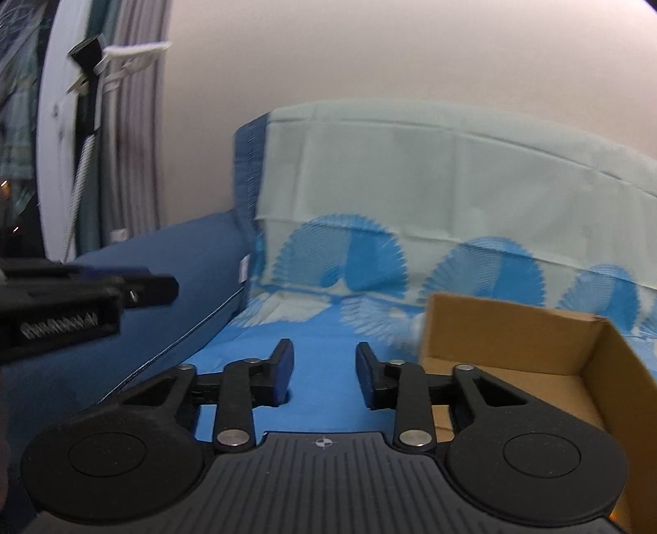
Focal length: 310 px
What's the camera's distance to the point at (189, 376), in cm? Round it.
8 cm
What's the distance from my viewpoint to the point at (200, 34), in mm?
736 mm
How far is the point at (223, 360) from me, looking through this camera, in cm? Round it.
43 cm
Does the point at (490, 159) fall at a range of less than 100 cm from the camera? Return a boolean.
true
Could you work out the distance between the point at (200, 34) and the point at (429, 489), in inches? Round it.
45 in
